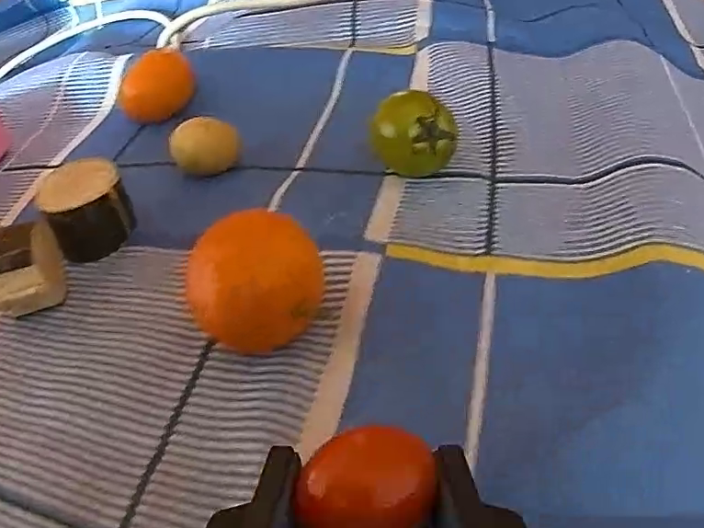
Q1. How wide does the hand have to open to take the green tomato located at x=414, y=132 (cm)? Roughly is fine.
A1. about 3 cm

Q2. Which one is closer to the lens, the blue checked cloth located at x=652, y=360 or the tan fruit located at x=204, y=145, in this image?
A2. the blue checked cloth

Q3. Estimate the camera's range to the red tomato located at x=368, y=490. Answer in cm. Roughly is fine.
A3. about 10 cm

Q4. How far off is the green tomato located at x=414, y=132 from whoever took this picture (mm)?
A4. about 193 mm

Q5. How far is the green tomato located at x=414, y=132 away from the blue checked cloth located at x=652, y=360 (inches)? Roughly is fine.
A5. about 4 in

